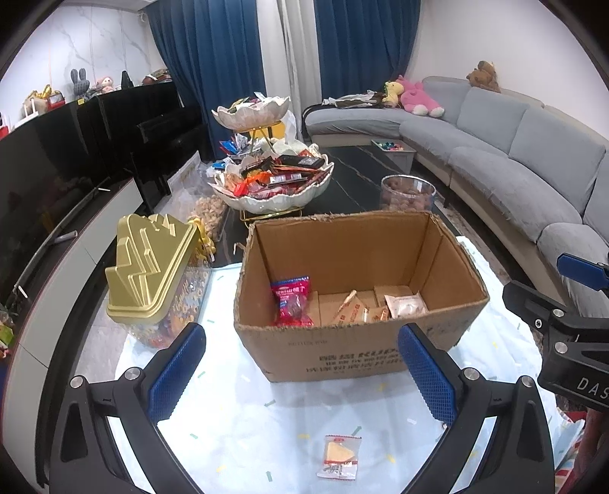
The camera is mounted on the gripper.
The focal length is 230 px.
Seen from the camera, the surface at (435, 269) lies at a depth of 27.6 cm.
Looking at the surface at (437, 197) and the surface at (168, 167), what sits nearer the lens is the surface at (437, 197).
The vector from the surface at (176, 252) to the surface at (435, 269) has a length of 38.1 cm.
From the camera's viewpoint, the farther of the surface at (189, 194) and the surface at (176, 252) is the surface at (189, 194).
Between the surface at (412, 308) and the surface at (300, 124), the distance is 240.9 cm.
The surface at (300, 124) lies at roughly 218.5 cm from the camera.
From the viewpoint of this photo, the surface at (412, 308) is 29.5 cm away.
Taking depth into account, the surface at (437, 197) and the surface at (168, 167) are 211.6 cm apart.
